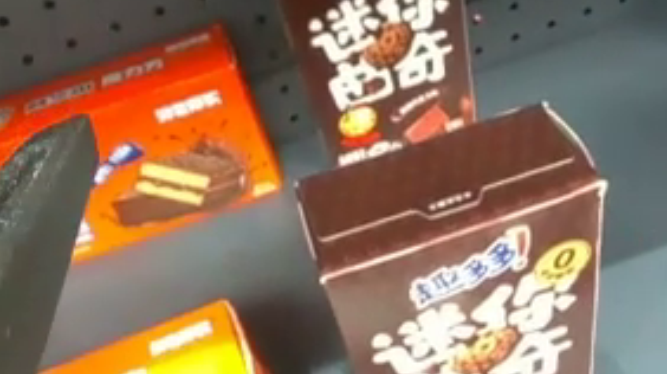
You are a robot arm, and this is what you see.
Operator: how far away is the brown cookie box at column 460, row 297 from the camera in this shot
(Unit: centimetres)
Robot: Roughly 25.0 cm.
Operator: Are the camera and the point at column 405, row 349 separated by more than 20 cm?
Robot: yes
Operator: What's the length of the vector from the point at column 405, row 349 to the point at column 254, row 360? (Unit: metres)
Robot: ~0.057 m
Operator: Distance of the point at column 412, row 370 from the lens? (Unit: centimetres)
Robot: It's 27.2 cm away.
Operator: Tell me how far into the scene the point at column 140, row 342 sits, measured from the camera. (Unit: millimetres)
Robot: Roughly 281 mm.
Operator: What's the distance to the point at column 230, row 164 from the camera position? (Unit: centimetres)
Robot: Roughly 44.4 cm from the viewpoint.
